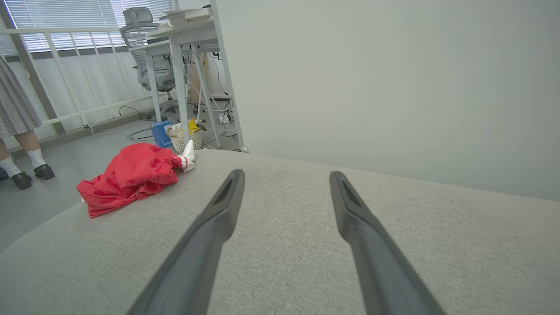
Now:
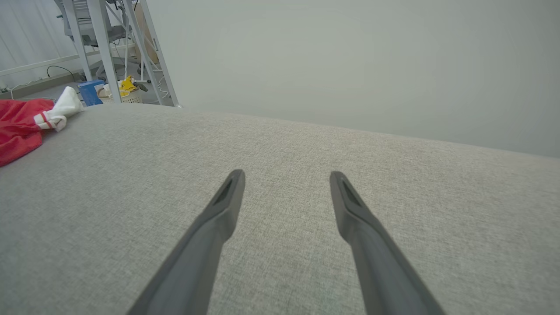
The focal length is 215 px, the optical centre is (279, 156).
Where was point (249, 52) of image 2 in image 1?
[310, 109]
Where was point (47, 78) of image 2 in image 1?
[119, 116]
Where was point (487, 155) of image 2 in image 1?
[518, 202]
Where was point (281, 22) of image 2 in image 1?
[339, 88]
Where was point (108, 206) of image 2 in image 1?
[256, 230]
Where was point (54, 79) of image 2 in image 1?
[125, 117]
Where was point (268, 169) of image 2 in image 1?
hidden
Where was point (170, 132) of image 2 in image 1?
[270, 178]
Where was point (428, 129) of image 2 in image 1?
[471, 174]
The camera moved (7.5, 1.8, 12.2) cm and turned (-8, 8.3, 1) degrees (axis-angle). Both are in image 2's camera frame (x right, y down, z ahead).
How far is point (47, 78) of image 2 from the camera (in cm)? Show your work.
Same point in image 1: (119, 116)
Lens distortion: too large to triangulate
Depth: about 230.2 cm
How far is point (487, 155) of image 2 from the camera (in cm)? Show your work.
Same point in image 1: (518, 202)
Lens distortion: too large to triangulate
Depth: about 23.4 cm
